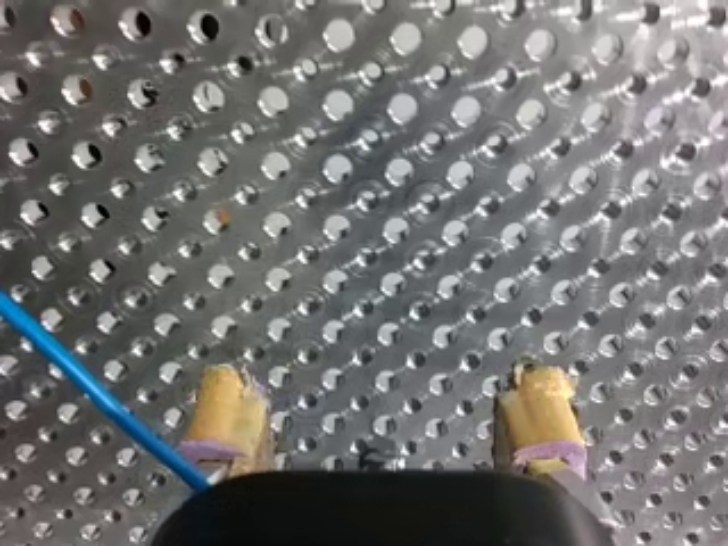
Range to the table at 572,169? (in millimeters) Answer: 219
At what distance from the camera does the point at 53,494 appear? (in millimeters) Answer: 277
The table at 572,169 from the point at 574,303, distance? (in millimeters) Answer: 48
How much more distant than the point at 490,32 is the point at 574,303? (in millimeters) Answer: 35
Which of these is closer to the viewer: the point at 121,62 or the point at 7,492? Answer: point at 121,62
Of the point at 592,23 and the point at 381,481, is the latter farther from the camera? Answer: no
Work out how far the point at 592,23 is from the point at 490,32. (in millimeters) Answer: 30
